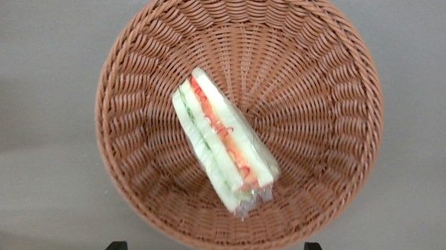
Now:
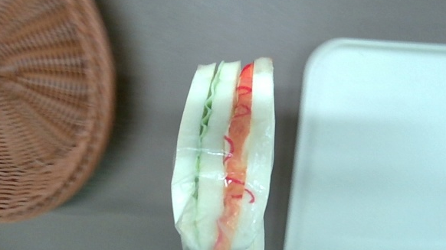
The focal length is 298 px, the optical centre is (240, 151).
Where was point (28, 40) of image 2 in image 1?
[283, 96]
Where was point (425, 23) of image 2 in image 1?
out of view
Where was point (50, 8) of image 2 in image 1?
[303, 67]
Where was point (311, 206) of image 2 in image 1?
out of view
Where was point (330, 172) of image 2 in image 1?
out of view
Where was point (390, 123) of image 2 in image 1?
out of view
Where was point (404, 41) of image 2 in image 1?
out of view
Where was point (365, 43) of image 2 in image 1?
out of view
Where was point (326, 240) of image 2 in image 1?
out of view
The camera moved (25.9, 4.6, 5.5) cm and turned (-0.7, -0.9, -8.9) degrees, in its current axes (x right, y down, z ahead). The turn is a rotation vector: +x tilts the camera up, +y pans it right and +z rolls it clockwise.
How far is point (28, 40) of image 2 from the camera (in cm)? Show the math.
Match in image 1: (283, 96)
Lens distortion: small
With the camera's turn undone = (283, 96) rotated by (0.7, 0.9, 8.9) degrees = (296, 100)
Parallax in x = 296 − 28 = 268 px
Pixels from centre = 296 − 240 = 56 px
Depth = (focal length × move right − pixels from centre × move ahead) ÷ parallax = (298 × 25.9 − 56 × 5.5) ÷ 268 = (7718.2 − 308) ÷ 268 = 7410.2 ÷ 268 = 27.6 cm
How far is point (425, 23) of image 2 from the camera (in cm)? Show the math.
Match in image 1: out of view, so can't triangulate
Estimated depth ≈ 27.1 cm
